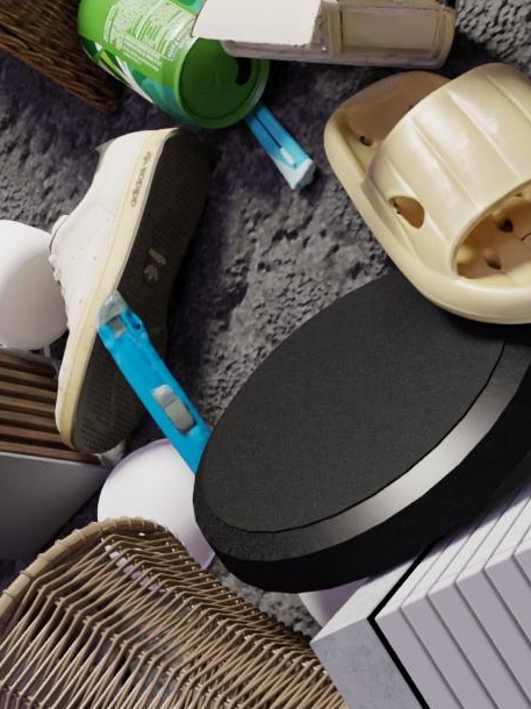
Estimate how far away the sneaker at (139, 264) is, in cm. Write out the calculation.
Edges: (154, 129), (68, 446)
Physical span across the line of sight: about 24.0 cm
Apparent span = sqrt((154 - 68)^2 + (446 - 129)^2) = 328 px
Focal length: about 1070 px
Distance from the camera = focal length * physical span / apparent span = 1070 * 24.0 / 328 = 78.3 cm
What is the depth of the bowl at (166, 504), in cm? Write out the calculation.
Edges: (97, 502), (215, 556)
Physical span across the line of sight: about 9.1 cm
Apparent span = sqrt((215 - 97)^2 + (556 - 502)^2) = 130 px
Distance from the camera = focal length * physical span / apparent span = 1070 * 9.1 / 130 = 74.9 cm
